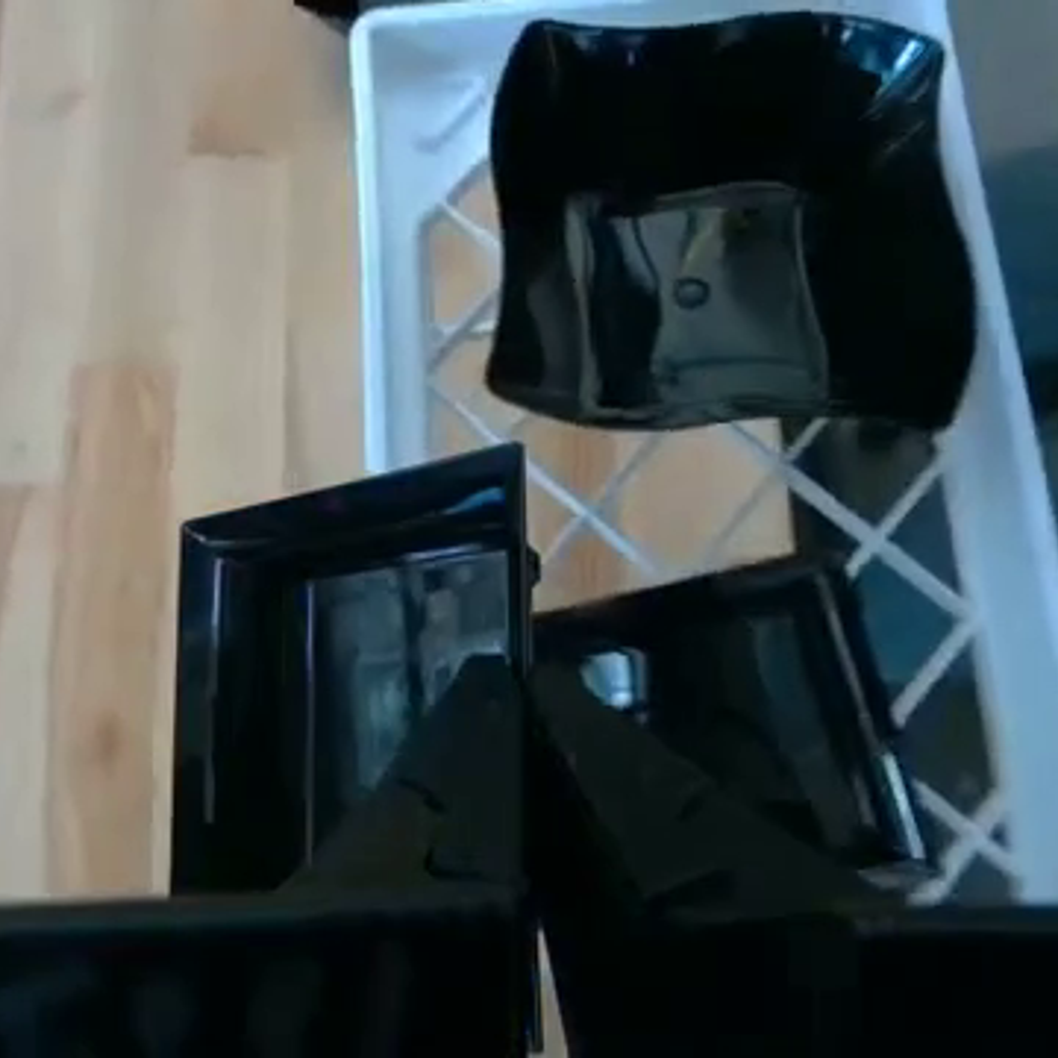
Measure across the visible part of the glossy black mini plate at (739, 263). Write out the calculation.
True span ≈ 8.7 cm
Edge pixels: (501, 220), (956, 220)
Apparent span = 956 - 501 = 455 px
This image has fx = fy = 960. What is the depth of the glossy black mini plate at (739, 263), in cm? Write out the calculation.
Distance = focal length * true span / apparent span = 960 * 8.7 / 455 = 18.4 cm
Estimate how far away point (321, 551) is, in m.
0.136
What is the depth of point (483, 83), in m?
0.226
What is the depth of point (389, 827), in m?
0.068
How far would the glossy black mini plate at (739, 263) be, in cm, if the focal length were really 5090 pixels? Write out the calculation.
Distance = focal length * true span / apparent span = 5090 * 8.7 / 455 = 97.3 cm
